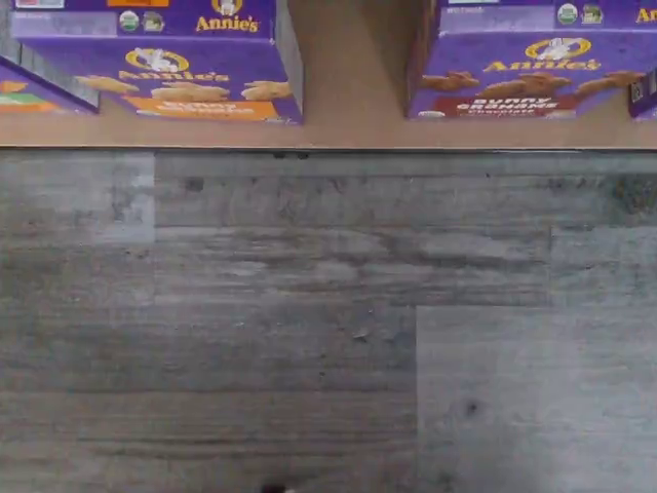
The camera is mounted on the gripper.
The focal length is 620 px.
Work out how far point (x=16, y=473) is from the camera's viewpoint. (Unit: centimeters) Maybe 59.1 cm.
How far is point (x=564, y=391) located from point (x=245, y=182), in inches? About 14.0 in.
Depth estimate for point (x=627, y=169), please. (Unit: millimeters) Estimated at 578 mm.
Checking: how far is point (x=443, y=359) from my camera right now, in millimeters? I'd say 582 mm.
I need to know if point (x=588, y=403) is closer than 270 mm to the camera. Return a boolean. false
